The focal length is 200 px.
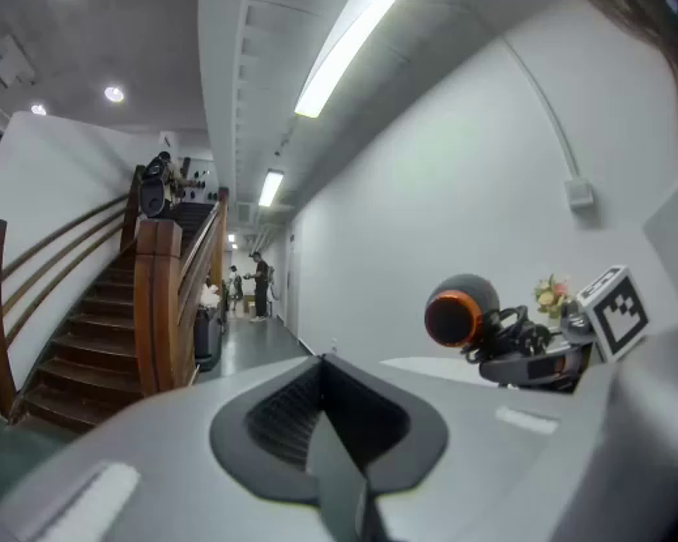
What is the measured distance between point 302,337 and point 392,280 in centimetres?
194.4

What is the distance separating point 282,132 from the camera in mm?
1727

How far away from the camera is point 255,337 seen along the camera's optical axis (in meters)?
2.81

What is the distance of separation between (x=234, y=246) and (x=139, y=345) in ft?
11.49

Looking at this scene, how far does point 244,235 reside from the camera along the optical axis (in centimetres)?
368.6

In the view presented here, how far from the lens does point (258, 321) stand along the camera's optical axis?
3.59 m

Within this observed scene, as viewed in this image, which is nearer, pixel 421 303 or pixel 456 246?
pixel 456 246

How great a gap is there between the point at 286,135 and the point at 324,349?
2.33m

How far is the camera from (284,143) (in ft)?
6.25

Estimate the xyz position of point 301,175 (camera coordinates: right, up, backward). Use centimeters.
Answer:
(-53.7, 141.8, -268.5)

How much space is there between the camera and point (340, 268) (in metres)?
1.86

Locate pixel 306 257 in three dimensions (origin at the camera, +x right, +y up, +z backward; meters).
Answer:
(-0.461, 0.185, -2.754)

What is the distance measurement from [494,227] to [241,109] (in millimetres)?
2061

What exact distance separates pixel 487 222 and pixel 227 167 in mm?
2531

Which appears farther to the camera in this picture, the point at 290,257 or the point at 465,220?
the point at 290,257

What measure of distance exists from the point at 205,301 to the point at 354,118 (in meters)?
2.39

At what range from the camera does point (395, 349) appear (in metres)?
1.15

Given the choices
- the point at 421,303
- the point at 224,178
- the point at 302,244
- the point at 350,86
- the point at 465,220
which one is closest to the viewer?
the point at 465,220

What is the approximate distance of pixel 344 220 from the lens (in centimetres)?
181.2

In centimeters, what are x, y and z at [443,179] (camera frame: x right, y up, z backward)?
(53.0, 44.5, -88.4)

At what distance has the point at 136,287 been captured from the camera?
561 mm

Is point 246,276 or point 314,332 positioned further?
point 246,276

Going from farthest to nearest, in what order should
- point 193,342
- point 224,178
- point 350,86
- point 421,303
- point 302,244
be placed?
point 302,244 > point 224,178 > point 193,342 > point 350,86 > point 421,303
